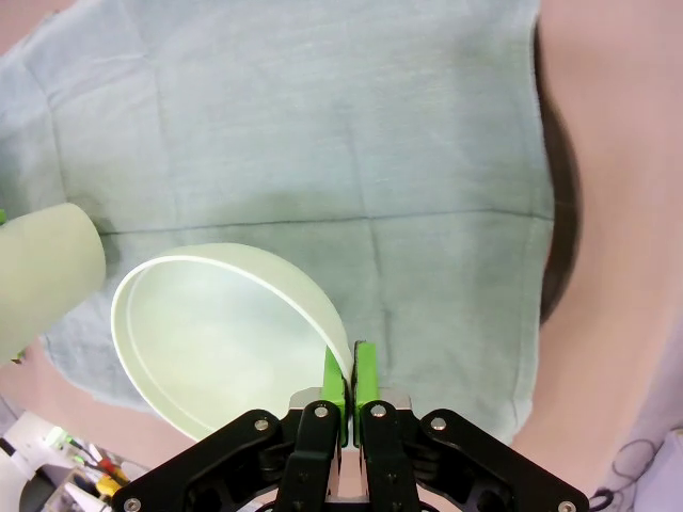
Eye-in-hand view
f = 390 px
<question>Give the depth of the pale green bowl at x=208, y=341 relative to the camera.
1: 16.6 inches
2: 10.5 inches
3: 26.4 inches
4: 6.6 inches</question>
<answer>4</answer>
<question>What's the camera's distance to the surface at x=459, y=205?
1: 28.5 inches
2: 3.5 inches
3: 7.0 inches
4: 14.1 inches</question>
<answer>3</answer>
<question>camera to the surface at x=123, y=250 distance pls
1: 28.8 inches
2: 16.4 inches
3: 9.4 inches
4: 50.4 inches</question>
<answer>3</answer>
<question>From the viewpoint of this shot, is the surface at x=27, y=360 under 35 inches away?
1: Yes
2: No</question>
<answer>1</answer>
